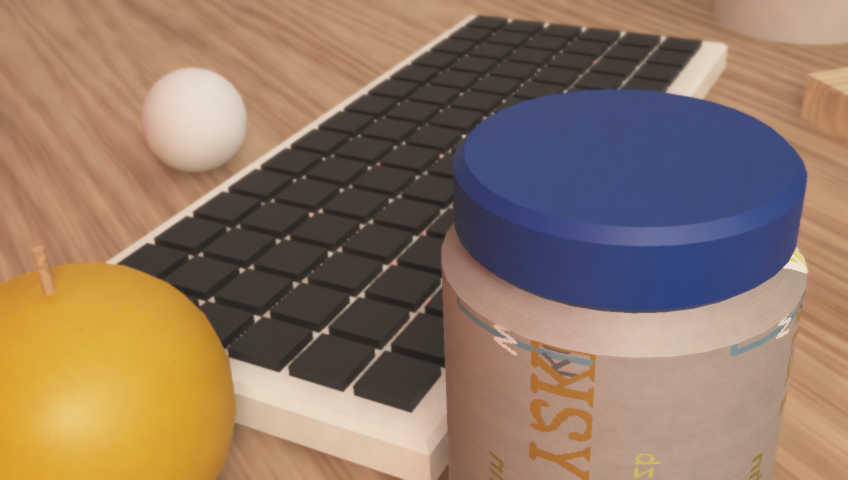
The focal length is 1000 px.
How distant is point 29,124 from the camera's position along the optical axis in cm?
44.1

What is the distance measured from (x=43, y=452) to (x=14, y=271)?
0.531ft

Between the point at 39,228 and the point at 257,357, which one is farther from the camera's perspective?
the point at 39,228

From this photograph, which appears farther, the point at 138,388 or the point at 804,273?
the point at 138,388

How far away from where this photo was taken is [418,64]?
0.441 m

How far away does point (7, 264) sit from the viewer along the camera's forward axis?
335 mm

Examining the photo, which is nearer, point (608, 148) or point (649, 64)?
point (608, 148)

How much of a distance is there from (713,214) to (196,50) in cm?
41.7

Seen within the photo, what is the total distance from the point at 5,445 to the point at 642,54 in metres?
0.329

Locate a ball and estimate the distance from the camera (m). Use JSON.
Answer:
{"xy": [193, 120], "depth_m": 0.366}

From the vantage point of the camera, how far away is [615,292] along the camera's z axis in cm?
14.9

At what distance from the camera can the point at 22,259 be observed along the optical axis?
0.337 metres

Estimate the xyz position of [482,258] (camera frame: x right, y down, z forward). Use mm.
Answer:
(9, 3, 162)

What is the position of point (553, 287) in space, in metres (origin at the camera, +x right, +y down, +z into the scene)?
(0.020, 0.007, 0.152)

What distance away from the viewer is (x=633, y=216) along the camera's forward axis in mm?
148

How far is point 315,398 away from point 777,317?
0.122 metres

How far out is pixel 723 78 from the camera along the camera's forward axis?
456 millimetres

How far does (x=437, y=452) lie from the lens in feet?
0.761
